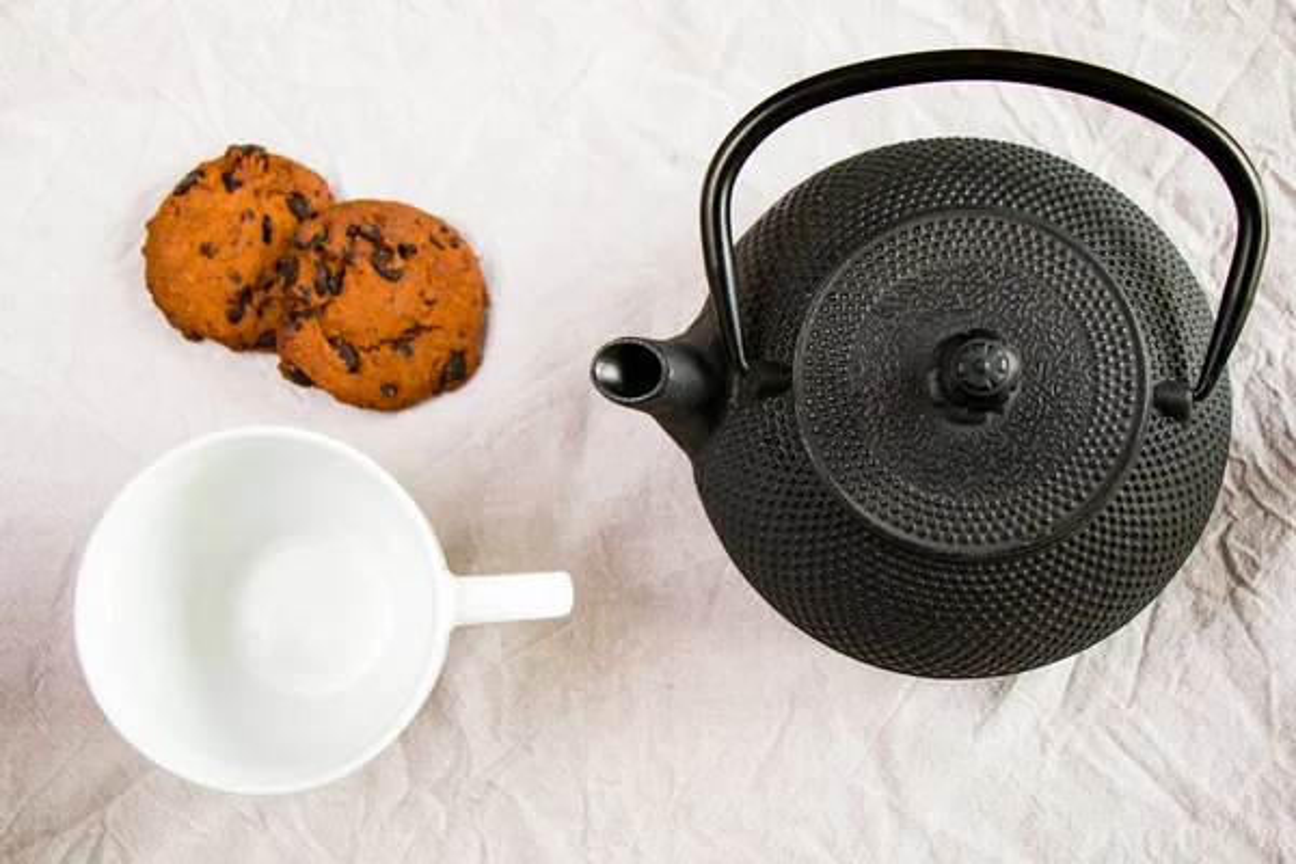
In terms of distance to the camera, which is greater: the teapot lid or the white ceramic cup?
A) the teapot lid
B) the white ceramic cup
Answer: B)
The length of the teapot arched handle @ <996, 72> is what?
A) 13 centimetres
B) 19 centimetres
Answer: A)
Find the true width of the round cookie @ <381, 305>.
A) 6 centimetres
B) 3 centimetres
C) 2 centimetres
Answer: A)
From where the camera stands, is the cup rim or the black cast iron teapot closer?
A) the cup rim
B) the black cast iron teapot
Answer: B)
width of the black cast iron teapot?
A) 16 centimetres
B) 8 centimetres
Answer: A)
